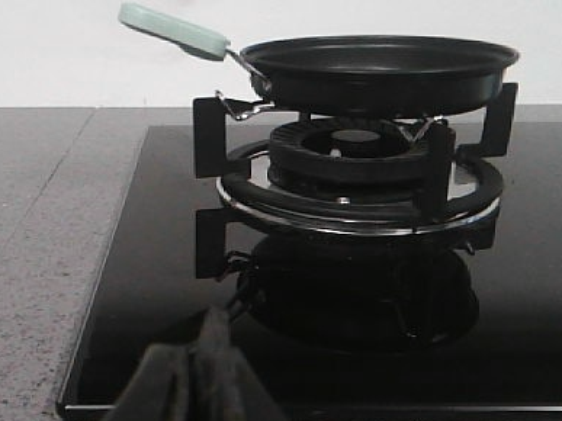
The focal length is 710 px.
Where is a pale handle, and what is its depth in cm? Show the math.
Pixel: (172, 29)
Edge pixels: (120, 12), (234, 55)
Apparent span = sqrt((234 - 120)**2 + (55 - 12)**2) = 122 px
True span ~ 7.0 cm
Distance = focal length * true span / apparent span = 710 * 7.0 / 122 = 40.7 cm
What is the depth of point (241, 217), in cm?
42.1
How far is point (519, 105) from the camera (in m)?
0.72
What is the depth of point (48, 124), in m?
0.66
